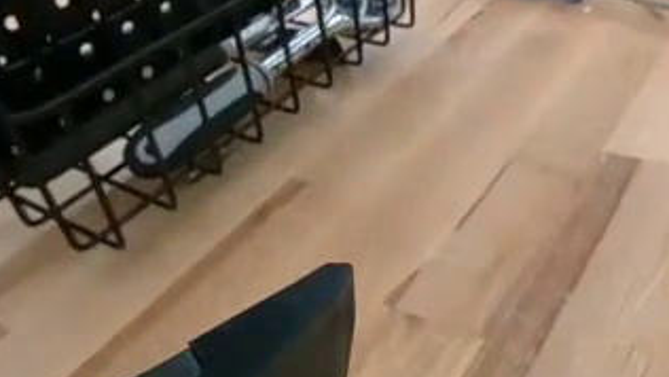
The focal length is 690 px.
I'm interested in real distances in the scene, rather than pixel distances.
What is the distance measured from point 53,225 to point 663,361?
11.20 inches

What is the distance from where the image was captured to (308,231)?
31.3 cm

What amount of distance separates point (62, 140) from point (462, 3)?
0.290 metres

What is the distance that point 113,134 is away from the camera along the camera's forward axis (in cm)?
33.5

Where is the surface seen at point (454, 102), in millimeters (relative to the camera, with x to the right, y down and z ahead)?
(67, -48, 376)

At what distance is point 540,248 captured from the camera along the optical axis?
26.9 cm

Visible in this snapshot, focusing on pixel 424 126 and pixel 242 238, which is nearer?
pixel 242 238

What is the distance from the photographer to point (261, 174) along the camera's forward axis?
359mm

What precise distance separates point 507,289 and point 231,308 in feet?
0.360

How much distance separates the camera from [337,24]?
0.408 meters

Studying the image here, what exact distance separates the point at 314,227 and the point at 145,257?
0.076 meters

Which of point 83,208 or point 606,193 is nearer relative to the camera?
point 606,193

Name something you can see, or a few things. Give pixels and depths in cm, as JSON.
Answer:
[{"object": "silver wrench", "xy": [250, 68], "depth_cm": 36.6}]

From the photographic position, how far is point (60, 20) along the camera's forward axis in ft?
1.161

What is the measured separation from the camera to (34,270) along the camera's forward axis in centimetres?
33.4

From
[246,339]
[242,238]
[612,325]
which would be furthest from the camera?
[242,238]

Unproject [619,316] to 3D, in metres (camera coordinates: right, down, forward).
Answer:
(0.102, 0.046, 0.233)

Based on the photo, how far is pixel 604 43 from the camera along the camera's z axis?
1.306 feet
